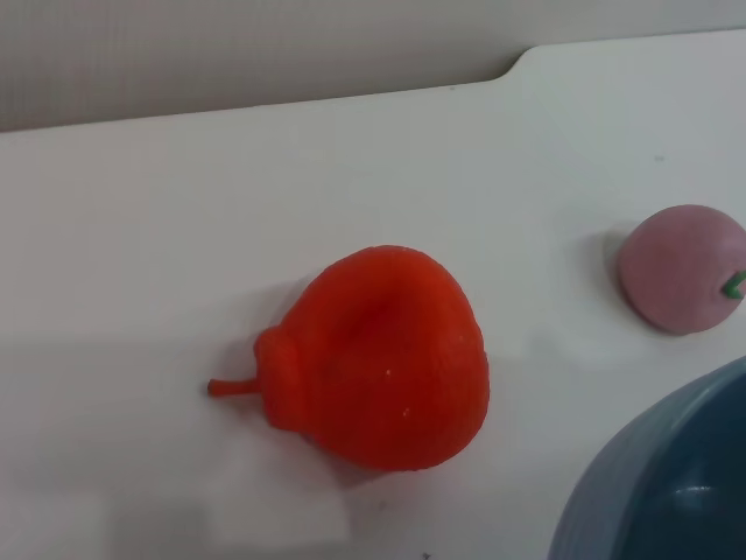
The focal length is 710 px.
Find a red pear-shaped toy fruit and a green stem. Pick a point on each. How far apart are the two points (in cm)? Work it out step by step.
Red pear-shaped toy fruit: at (379, 356), depth ≈ 23.9 cm
Green stem: at (732, 287), depth ≈ 35.1 cm
Offset in the image plane ≈ 17.6 cm
Depth offset = 35.1 - 23.9 = 11.2 cm
Total distance = √(offset in the image plane² + depth offset²) = √(17.6² + 11.2²) = 20.9 cm
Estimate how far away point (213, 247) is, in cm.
30.7
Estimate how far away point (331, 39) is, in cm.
37.2
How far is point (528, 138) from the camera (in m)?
0.416
